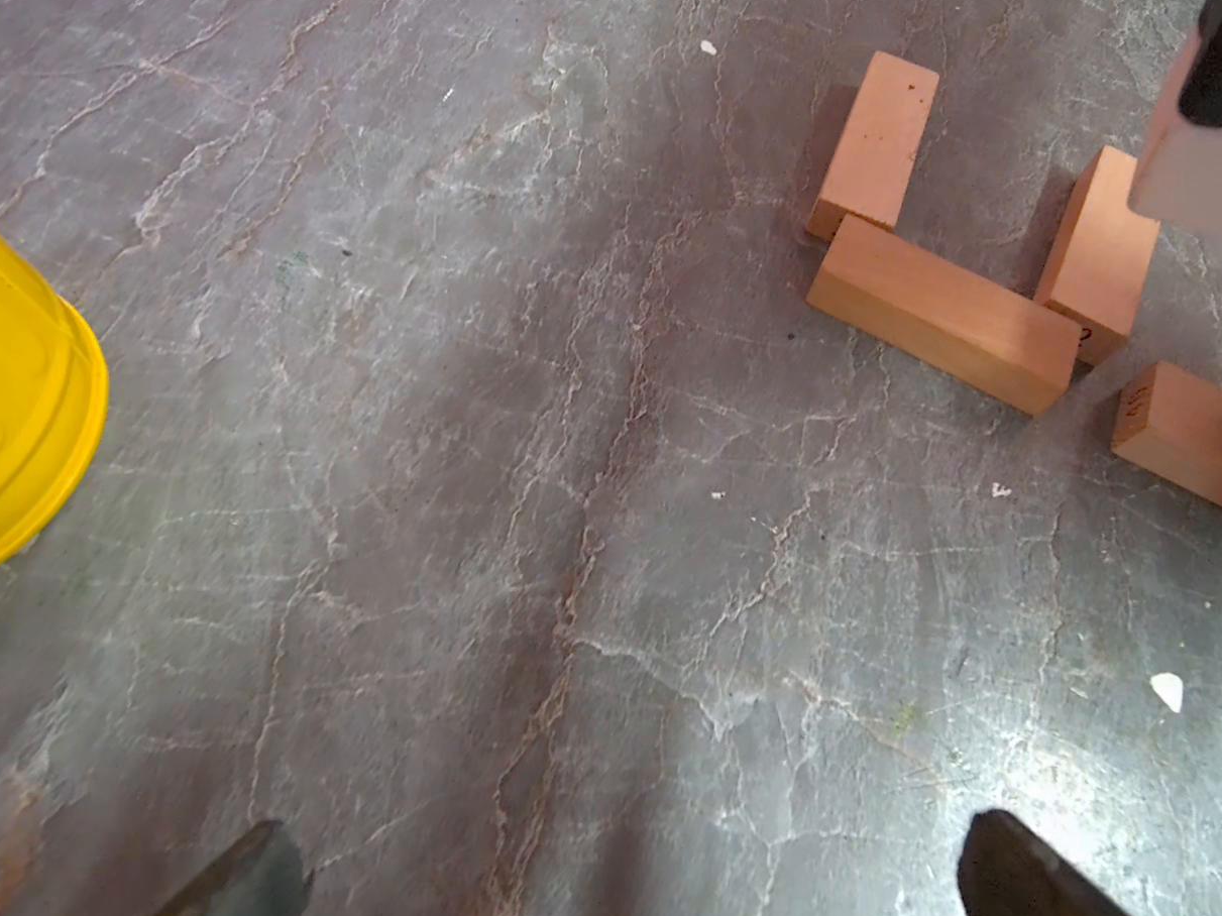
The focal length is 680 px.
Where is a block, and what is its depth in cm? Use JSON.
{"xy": [886, 285], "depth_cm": 20.1}
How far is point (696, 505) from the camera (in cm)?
18.2
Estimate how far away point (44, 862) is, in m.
0.136
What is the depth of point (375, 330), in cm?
19.4
